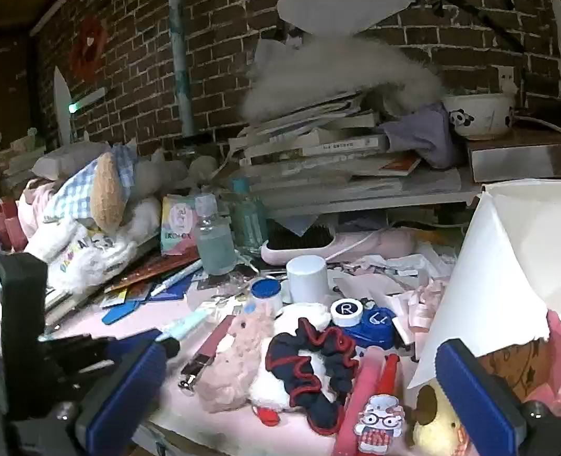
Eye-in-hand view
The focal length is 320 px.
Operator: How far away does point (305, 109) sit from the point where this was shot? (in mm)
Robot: 460 mm.
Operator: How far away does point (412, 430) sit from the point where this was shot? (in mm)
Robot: 166 mm.
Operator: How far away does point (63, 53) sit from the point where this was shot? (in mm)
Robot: 1046 mm.
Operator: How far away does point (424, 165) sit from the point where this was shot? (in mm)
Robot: 431 mm.
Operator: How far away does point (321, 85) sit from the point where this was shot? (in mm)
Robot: 503 mm.
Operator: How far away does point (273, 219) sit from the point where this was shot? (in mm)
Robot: 437 mm.
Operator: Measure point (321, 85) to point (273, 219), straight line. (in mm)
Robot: 253 mm.
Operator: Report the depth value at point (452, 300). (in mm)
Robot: 141 mm.
